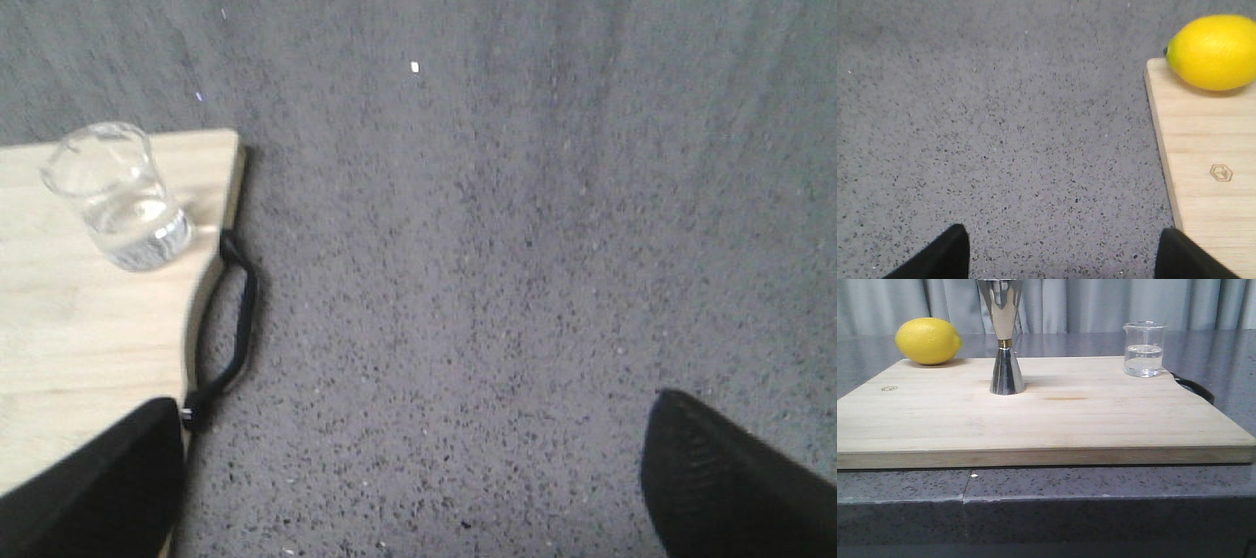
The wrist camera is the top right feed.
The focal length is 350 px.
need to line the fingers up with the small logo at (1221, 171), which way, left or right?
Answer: Right
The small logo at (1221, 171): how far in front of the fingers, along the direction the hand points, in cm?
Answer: 15.9 centimetres
